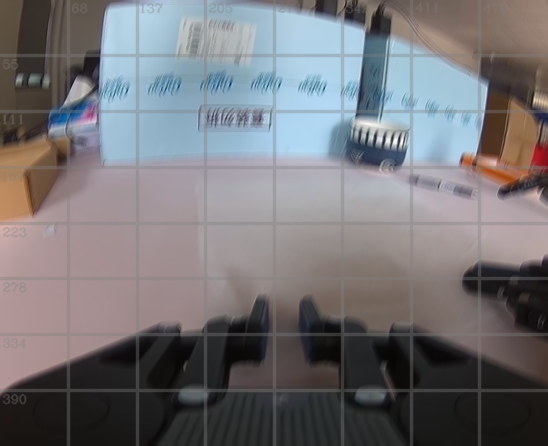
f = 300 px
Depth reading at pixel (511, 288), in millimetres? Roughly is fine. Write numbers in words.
One hundred fifty-six millimetres.
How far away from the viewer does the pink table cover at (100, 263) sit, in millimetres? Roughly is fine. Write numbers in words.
One hundred ninety-six millimetres.
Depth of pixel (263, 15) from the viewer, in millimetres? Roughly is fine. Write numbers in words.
Four hundred twenty-six millimetres.
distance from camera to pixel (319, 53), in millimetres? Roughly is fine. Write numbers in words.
Four hundred eighty-four millimetres.
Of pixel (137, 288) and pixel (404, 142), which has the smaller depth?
Pixel (137, 288).
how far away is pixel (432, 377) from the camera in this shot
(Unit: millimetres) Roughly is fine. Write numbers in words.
Fifty-nine millimetres.
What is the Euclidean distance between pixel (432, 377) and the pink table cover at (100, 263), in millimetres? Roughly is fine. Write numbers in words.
Two hundred seventeen millimetres.
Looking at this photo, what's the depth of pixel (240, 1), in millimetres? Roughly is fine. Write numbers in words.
Three thousand three hundred forty-three millimetres.
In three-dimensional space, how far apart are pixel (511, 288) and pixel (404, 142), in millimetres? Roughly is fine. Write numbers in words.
Three hundred seventy-nine millimetres.
